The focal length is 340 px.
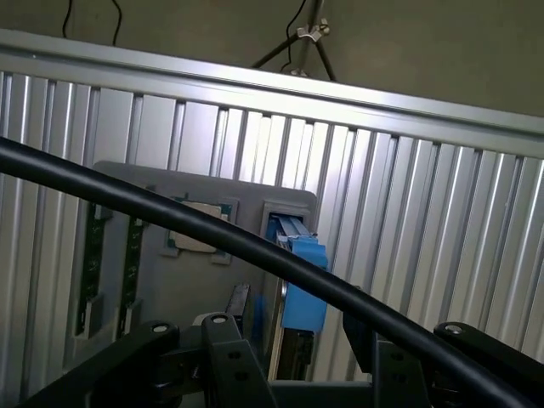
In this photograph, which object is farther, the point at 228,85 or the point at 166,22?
the point at 166,22

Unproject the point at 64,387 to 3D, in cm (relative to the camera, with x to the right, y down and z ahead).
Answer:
(-4.6, 3.9, 7.3)

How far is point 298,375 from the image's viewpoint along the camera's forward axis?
17.0cm

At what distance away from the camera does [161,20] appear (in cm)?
112.3

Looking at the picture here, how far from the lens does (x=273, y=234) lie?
0.262 m

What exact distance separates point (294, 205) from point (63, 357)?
27.2 cm

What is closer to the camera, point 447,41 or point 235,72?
point 235,72

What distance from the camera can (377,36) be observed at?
1.133m

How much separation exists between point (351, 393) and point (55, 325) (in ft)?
1.124

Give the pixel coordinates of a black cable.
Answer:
[256, 250]

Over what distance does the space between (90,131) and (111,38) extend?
3.381ft

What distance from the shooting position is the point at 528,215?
1.044 ft

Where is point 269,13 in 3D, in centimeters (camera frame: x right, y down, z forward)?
(-0.6, -66.3, 113.0)

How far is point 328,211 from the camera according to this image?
1.027 feet

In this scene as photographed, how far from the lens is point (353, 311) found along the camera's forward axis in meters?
0.079

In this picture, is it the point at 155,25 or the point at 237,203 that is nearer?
the point at 237,203

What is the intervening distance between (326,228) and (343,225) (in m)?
0.016

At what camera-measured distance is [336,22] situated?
44.41 inches
